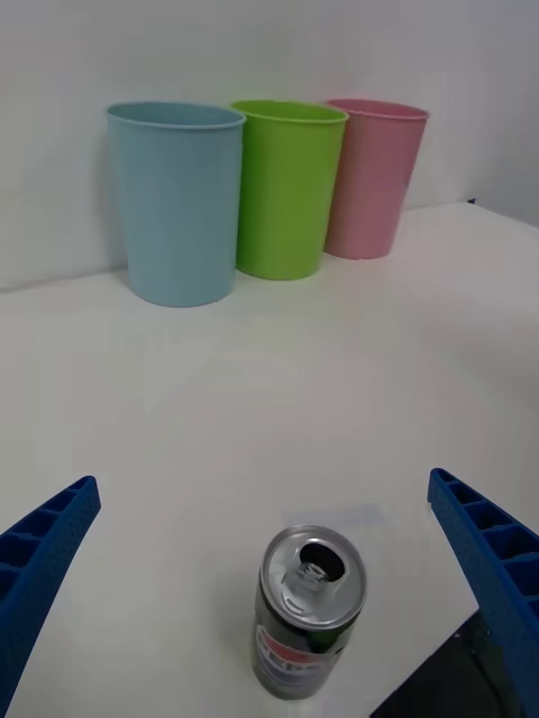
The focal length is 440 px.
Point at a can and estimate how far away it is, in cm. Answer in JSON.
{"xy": [309, 611], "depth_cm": 20.3}
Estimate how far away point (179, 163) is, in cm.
48.4
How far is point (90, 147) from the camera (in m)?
0.562
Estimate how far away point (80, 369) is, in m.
0.483
